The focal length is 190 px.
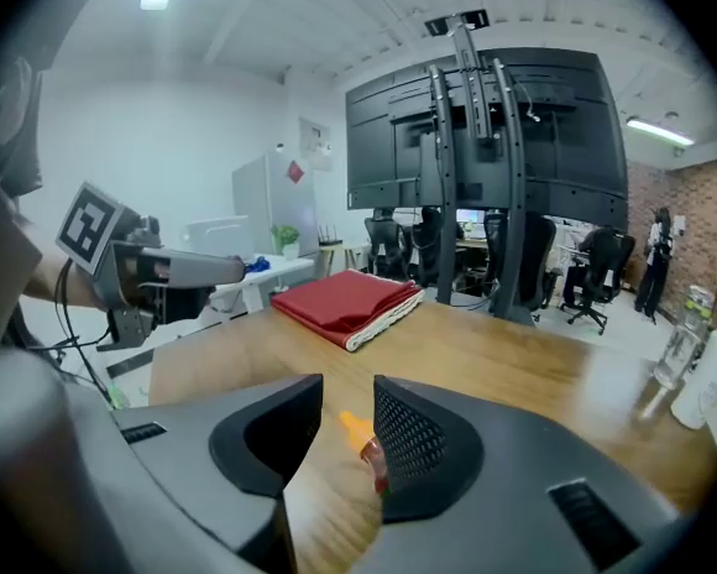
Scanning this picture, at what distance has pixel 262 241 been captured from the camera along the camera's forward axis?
1.402 meters

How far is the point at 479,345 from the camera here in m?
0.294

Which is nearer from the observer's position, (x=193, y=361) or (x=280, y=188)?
(x=193, y=361)

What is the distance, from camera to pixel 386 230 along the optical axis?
2517 millimetres

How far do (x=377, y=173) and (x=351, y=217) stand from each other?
1825mm

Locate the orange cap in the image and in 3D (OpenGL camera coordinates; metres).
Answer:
[354,429], at (-0.003, -0.147, -0.168)

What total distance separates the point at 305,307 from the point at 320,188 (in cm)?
208.3

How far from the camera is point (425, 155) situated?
2.041 ft

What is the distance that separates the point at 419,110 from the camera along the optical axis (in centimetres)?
52.6

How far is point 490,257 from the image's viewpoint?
1367mm

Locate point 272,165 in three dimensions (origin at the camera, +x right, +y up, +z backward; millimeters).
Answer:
(-632, 908, -1163)

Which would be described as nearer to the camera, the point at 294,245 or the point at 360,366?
the point at 360,366

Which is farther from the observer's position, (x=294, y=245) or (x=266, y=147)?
(x=266, y=147)

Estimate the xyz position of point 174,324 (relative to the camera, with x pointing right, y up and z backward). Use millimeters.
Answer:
(-1434, -311, -1089)

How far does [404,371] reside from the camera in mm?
253

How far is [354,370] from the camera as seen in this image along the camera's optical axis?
10.29 inches

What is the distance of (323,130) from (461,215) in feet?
7.092

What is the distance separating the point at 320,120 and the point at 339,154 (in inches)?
19.07
